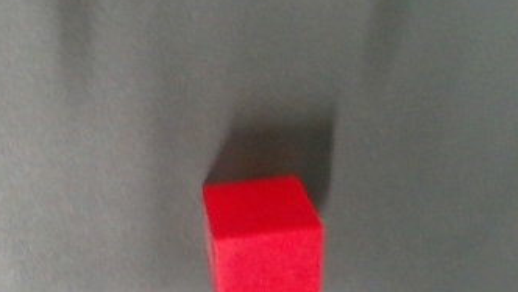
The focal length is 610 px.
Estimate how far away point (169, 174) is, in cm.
21.5
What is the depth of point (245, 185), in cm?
21.5
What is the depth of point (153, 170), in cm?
21.4
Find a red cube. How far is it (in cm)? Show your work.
Location: (264, 225)
Edge pixels: (209, 254), (321, 242)
Apparent size = sqrt((321 - 209)^2 + (254 - 242)^2) = 113 px
True size ≈ 3.6 cm
Depth = focal length * true size / apparent size = 610 * 3.6 / 113 = 19.4 cm
